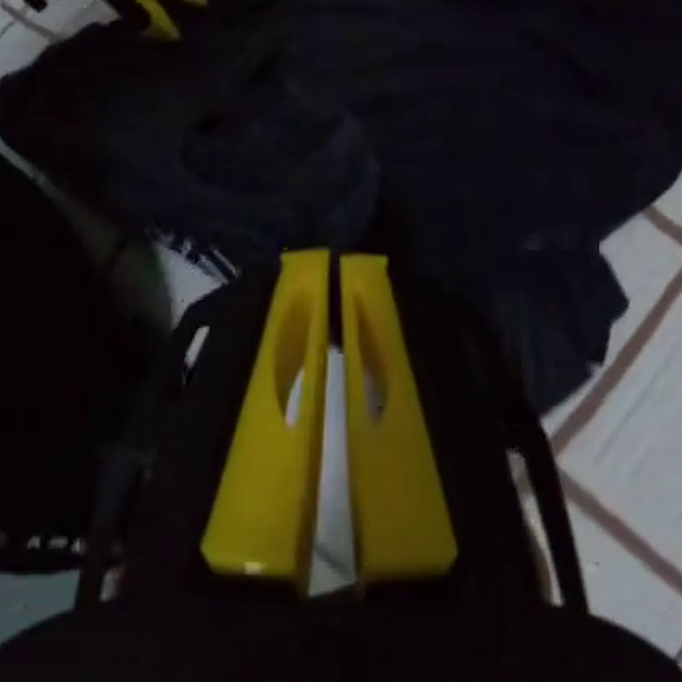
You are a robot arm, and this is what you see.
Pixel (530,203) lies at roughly 15.7 in from the camera.
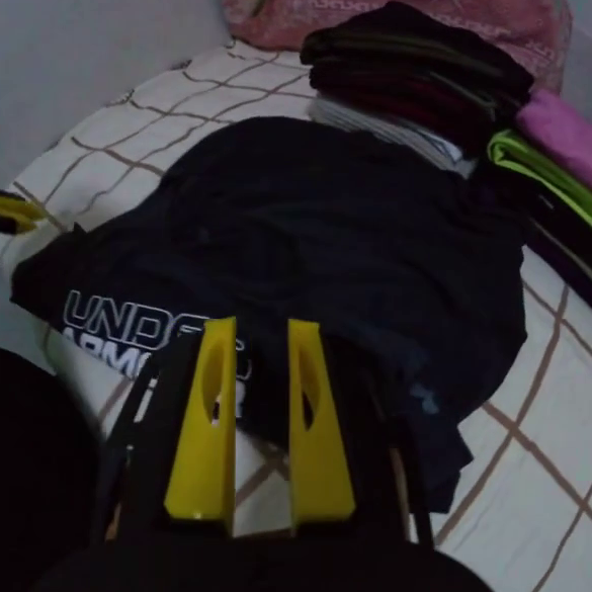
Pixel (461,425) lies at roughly 13.1 in from the camera.
